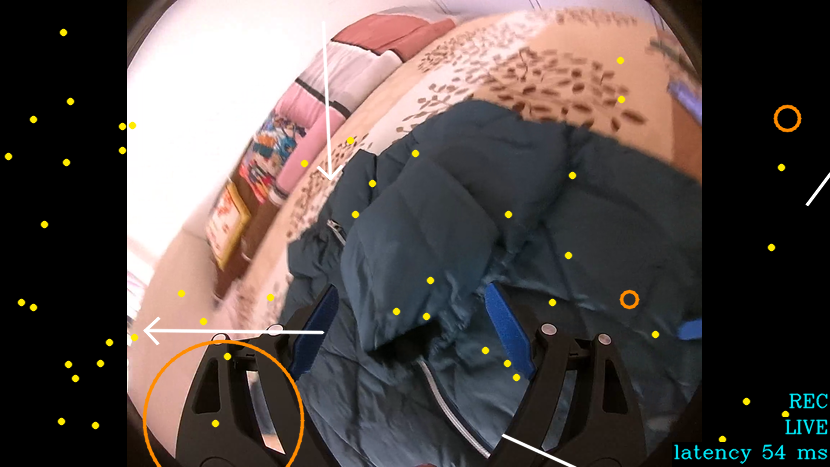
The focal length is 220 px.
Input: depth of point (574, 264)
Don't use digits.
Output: Twelve centimetres
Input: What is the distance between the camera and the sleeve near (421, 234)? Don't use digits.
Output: Sixteen centimetres
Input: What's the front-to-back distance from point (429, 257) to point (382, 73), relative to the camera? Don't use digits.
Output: Fifty-four centimetres
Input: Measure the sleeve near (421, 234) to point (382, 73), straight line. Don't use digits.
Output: Eighty-two centimetres
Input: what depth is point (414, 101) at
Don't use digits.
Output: Forty-four centimetres
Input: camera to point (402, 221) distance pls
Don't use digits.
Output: Seventeen centimetres
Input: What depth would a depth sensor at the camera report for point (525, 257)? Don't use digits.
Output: Fifteen centimetres
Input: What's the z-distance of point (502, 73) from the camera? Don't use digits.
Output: Thirty centimetres
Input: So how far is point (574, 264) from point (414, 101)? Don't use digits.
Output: Forty-six centimetres
